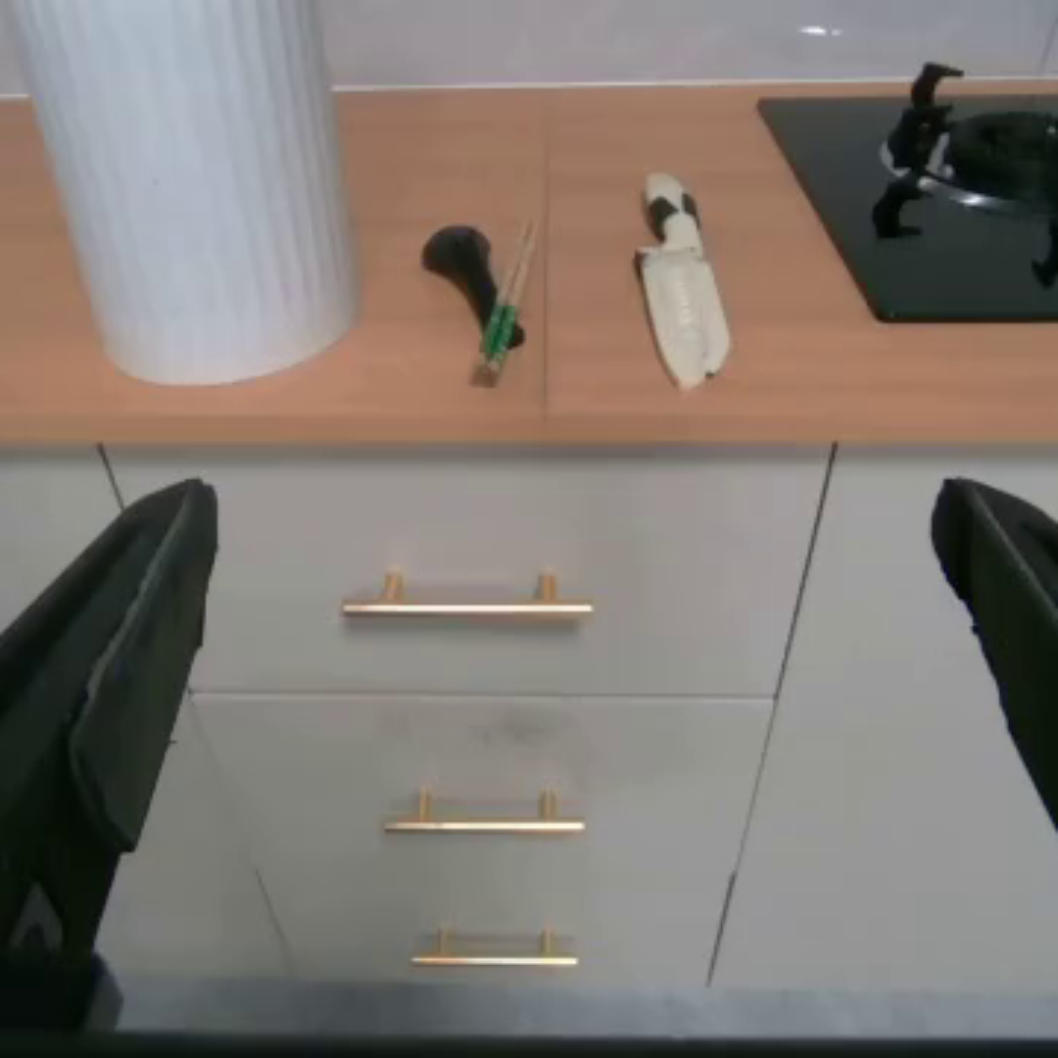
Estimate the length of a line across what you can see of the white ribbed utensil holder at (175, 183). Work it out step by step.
Physical size ≈ 13.2 cm
Edge pixels: (62, 200), (338, 161)
Size in pixels = √((338 − 62)² + (200 − 161)²) = 279 px
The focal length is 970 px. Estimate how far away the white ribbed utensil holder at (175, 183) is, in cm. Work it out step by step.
Distance = focal length × physical size / size in pixels = 970 × 13.2 / 279 = 45.9 cm
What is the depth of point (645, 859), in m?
0.776
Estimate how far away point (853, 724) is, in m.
0.643
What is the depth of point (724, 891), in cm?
80.3
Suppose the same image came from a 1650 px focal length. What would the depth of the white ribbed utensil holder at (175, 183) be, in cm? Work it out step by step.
Distance = focal length × physical size / size in pixels = 1650 × 13.2 / 279 = 78.1 cm
